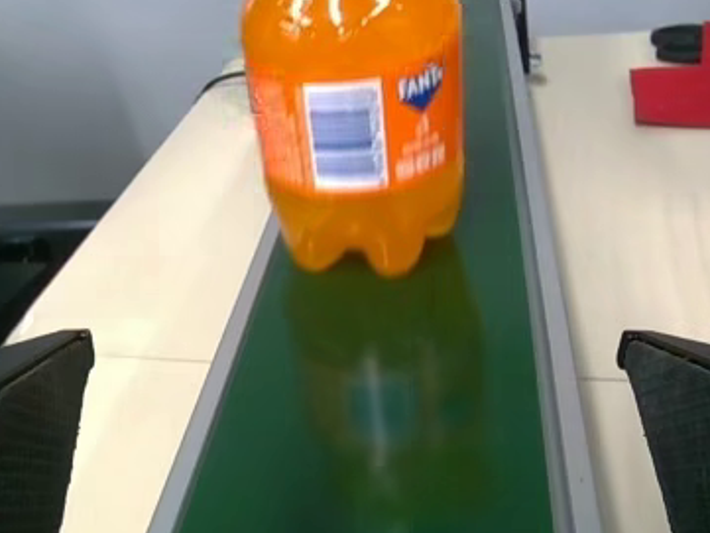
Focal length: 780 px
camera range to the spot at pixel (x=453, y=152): 24.2 cm
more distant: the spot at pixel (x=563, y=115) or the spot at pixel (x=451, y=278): the spot at pixel (x=563, y=115)
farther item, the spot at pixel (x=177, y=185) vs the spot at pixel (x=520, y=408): the spot at pixel (x=177, y=185)
